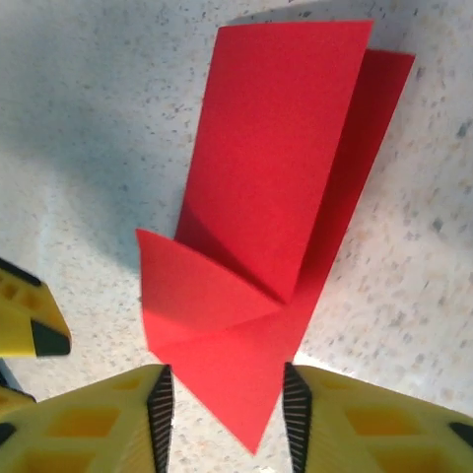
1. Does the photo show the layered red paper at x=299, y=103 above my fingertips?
yes
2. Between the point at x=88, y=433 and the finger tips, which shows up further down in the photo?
the point at x=88, y=433
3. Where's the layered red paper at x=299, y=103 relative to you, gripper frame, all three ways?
28 mm to the right; 53 mm up; 94 mm forward
